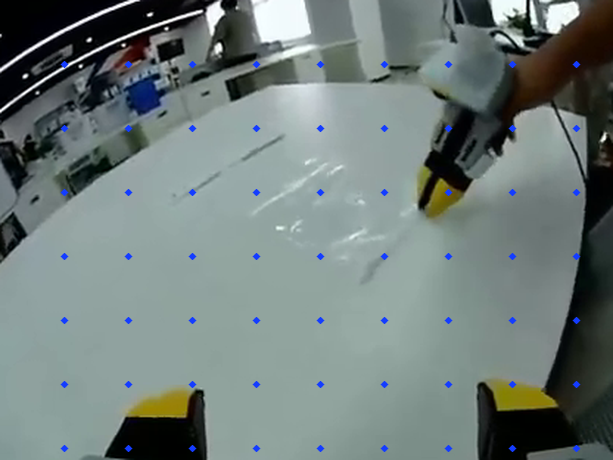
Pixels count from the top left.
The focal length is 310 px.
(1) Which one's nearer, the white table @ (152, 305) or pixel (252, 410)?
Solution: Pixel (252, 410) is the nearer one.
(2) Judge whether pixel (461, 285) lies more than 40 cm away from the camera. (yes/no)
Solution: No.
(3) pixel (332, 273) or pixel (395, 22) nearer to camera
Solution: Pixel (332, 273) is nearer the lens.
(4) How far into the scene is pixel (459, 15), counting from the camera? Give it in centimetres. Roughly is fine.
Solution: 76 cm, roughly.
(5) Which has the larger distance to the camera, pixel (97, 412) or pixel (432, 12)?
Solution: Pixel (432, 12), I'd say.
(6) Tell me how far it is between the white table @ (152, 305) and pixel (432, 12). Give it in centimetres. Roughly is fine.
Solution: Straight line: 478 cm.
